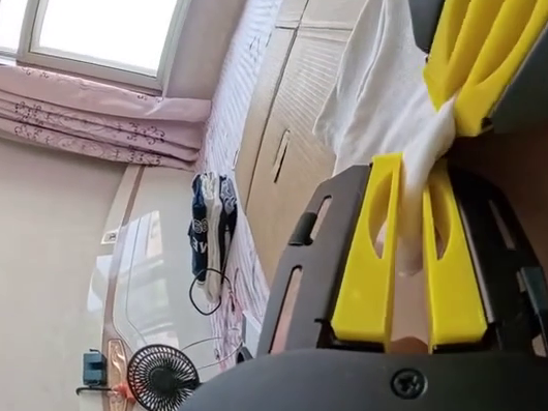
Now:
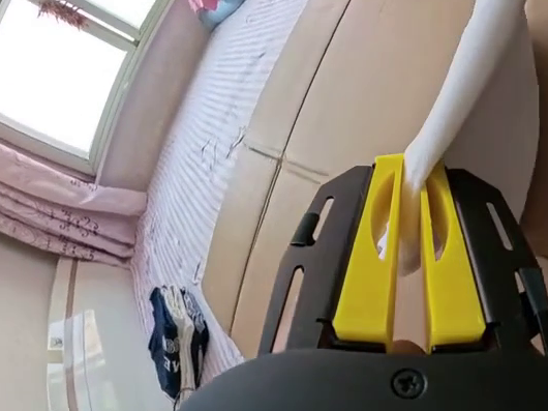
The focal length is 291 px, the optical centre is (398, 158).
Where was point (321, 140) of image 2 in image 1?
[324, 3]
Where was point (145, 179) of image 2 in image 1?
[210, 88]
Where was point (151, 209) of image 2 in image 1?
[213, 113]
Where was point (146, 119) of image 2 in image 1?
[209, 31]
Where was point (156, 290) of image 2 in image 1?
[198, 178]
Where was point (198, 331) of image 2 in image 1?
[225, 212]
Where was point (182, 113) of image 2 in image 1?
[241, 21]
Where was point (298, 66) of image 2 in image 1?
out of view
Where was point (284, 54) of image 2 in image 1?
out of view
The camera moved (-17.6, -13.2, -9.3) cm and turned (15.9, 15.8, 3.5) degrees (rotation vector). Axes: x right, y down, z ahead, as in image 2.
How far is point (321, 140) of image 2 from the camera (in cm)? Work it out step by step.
Match in image 1: (324, 3)
Lens distortion: too large to triangulate
Estimated depth ≈ 72.8 cm
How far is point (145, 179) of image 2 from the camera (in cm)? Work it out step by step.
Match in image 1: (210, 88)
Lens distortion: too large to triangulate
Estimated depth ≈ 197.8 cm
